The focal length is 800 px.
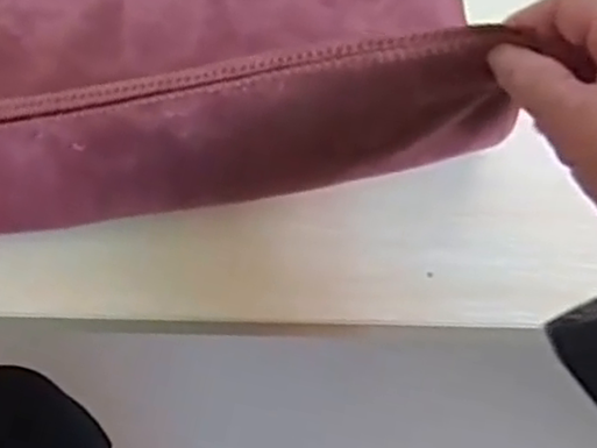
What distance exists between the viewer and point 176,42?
0.510 m

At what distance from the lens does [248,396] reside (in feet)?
3.797

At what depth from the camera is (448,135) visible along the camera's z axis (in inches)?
16.61

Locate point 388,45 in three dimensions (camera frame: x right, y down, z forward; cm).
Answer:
(3.8, -7.8, 36.0)

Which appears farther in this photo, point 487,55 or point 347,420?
point 347,420

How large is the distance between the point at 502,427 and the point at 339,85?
75.5 centimetres

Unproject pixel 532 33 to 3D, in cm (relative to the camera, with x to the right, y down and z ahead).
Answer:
(9.7, -8.1, 35.5)

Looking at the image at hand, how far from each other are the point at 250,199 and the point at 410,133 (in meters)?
0.093

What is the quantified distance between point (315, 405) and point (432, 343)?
7.23 inches

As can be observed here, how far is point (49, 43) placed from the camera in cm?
50.4

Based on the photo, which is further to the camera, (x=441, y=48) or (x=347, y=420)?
(x=347, y=420)

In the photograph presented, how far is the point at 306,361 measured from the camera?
1151 millimetres

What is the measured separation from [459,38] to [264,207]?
0.148 metres

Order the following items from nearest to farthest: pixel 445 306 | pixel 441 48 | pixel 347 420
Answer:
pixel 441 48
pixel 445 306
pixel 347 420

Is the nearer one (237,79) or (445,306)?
(237,79)

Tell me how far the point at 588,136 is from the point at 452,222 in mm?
167

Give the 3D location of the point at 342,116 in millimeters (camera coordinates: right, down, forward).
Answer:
(21, -52, 396)

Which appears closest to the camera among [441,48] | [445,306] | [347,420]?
[441,48]

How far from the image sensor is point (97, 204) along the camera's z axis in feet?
1.390

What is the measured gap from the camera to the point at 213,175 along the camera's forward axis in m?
0.421

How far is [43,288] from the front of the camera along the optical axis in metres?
0.435

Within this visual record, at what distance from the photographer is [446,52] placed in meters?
0.363
